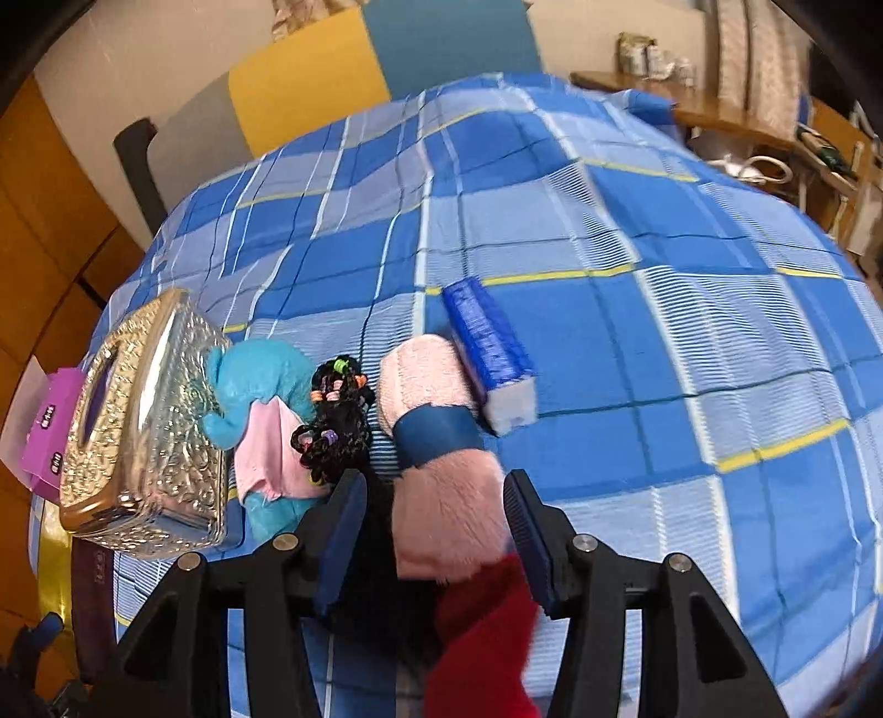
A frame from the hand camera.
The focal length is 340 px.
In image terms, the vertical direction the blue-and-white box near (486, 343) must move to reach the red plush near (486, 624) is down.
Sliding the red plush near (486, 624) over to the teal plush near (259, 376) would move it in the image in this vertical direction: up.
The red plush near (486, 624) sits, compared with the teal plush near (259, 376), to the right in the photo.
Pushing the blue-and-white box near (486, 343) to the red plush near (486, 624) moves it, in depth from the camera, closer
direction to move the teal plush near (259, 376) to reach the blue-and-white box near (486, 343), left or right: right
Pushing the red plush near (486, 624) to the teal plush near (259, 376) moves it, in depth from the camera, farther
